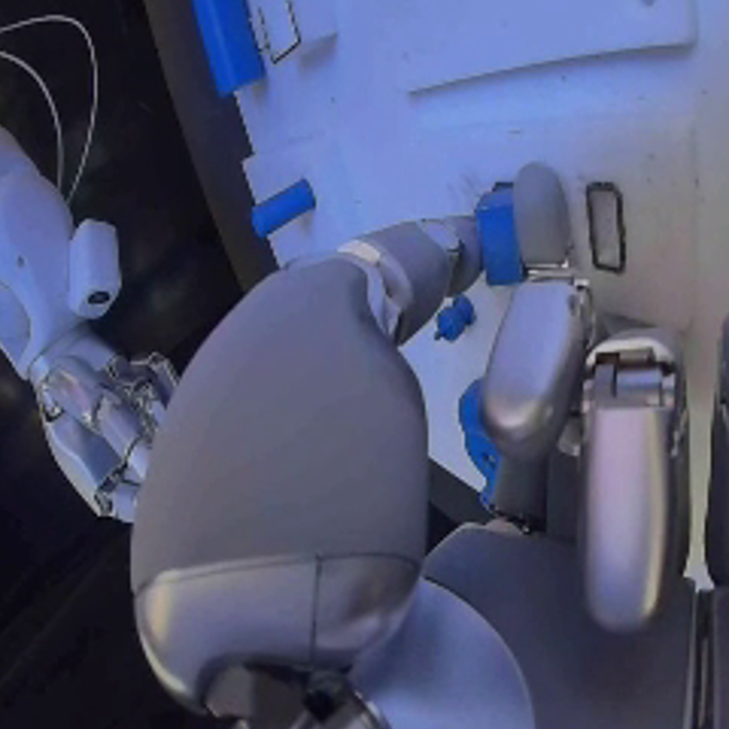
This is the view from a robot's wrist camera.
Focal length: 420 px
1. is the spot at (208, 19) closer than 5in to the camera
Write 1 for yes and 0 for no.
0
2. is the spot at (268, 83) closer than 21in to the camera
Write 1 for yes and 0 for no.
1
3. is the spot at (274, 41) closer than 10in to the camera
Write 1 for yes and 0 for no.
1
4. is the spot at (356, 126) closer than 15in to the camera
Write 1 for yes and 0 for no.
1
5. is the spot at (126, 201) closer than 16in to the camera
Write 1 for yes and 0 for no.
0
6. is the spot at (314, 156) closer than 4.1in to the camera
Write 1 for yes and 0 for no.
0
